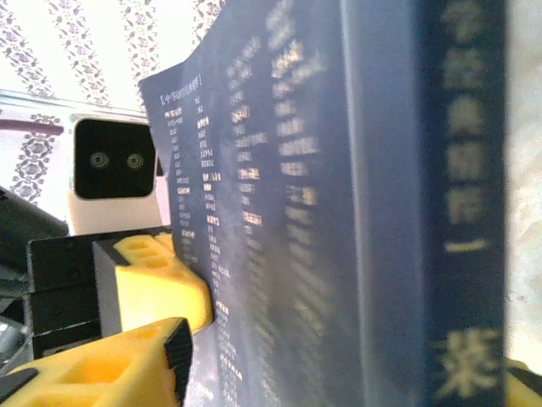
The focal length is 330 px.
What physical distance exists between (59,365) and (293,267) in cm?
5.0

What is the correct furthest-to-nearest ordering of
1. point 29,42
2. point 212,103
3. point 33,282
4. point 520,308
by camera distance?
point 29,42, point 520,308, point 33,282, point 212,103

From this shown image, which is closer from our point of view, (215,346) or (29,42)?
(215,346)

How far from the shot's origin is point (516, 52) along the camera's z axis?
224 mm

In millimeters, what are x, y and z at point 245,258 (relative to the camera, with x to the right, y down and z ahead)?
(-7, 14, 91)

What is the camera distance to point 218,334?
0.116 m

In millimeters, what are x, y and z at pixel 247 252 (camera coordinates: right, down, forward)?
(-6, 12, 89)

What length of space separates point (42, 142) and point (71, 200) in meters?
0.859

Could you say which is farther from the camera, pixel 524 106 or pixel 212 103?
pixel 524 106

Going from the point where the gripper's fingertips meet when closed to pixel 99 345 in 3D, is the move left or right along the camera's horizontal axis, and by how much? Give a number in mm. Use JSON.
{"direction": "left", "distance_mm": 39}

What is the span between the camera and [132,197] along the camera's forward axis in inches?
7.41

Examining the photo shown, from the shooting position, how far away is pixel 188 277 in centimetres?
12.3

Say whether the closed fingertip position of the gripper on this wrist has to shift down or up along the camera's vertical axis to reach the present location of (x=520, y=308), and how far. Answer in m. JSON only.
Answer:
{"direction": "down", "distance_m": 0.027}

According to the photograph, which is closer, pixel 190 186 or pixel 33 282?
pixel 190 186

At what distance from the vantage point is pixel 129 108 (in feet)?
3.025

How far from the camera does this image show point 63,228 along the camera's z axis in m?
0.229

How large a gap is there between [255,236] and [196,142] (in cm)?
4.4

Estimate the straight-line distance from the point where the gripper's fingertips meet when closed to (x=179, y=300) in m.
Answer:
0.042

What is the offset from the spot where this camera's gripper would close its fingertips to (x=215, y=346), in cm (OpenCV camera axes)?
(-2.1, 1.5, 2.6)

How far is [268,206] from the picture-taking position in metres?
0.077

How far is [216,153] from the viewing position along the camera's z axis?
0.098 metres

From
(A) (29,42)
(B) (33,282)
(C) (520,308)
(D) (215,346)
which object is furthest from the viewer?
(A) (29,42)

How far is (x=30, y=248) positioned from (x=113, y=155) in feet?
0.194

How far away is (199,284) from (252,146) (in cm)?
6.2

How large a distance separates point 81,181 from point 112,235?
0.032 meters

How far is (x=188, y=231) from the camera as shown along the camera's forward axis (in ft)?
0.417

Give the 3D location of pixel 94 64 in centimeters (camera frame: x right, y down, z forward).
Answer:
(-40.9, -33.1, 76.3)
